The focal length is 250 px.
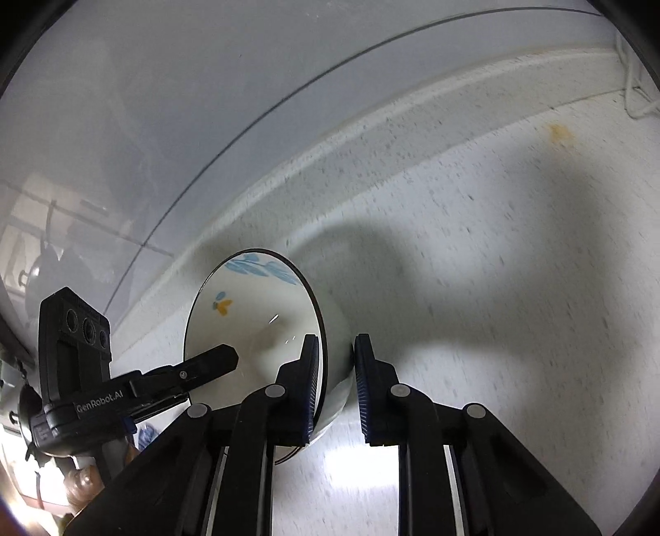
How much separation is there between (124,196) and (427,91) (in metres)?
0.196

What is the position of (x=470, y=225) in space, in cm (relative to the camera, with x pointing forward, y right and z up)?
(11.9, 7.4, 2.8)

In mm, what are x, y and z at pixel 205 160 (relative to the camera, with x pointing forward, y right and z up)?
(122, -73, 68)

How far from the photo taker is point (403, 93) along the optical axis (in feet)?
0.351

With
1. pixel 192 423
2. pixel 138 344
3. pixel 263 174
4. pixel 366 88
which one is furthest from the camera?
pixel 138 344

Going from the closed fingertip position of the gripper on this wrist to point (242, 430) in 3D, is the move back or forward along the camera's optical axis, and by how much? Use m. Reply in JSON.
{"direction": "back", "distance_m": 0.070}

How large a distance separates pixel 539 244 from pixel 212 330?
0.208m

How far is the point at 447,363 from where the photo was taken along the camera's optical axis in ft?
0.353

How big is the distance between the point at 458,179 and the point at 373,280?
0.260 ft

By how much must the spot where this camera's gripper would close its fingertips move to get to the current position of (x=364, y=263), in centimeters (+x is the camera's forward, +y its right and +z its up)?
(1.7, 1.8, 4.5)

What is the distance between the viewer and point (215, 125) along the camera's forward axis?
0.105 meters

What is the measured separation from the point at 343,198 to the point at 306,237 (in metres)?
0.038

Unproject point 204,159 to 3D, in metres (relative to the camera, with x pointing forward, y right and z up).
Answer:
(0.121, -0.073, 0.068)

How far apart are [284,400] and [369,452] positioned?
75 mm

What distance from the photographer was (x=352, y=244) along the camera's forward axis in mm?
153

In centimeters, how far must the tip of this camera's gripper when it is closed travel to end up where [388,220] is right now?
7.9

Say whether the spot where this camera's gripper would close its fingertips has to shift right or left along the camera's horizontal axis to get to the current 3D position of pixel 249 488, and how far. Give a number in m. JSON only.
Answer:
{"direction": "left", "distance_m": 0.020}

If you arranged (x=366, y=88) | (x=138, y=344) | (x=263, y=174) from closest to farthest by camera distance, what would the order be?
(x=366, y=88) < (x=263, y=174) < (x=138, y=344)

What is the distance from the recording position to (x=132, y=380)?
112 mm

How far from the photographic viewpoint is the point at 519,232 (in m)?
0.103

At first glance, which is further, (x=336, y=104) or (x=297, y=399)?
(x=336, y=104)

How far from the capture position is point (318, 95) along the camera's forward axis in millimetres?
103

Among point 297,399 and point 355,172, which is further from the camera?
point 355,172

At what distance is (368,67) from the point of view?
0.091 metres

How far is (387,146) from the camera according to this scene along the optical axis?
130mm

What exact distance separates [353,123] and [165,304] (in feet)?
0.834

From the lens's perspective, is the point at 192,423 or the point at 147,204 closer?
the point at 192,423
